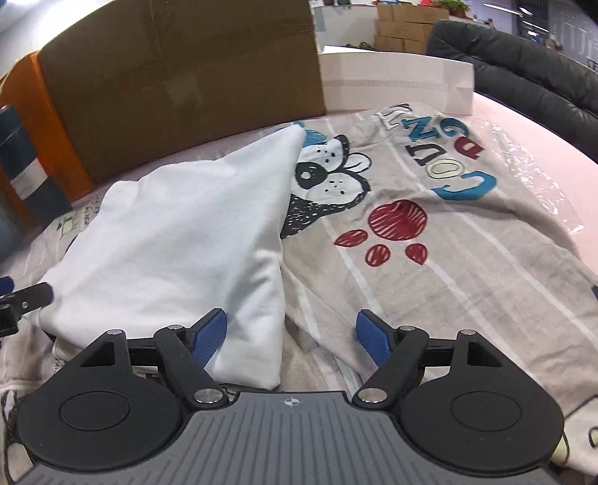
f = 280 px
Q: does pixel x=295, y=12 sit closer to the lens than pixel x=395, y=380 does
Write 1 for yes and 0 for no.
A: 0
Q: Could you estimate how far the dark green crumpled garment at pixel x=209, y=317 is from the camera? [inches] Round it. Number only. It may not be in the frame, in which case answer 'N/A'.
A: N/A
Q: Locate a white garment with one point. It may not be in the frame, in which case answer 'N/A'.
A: x=187, y=239
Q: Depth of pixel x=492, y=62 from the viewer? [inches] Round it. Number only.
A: 35
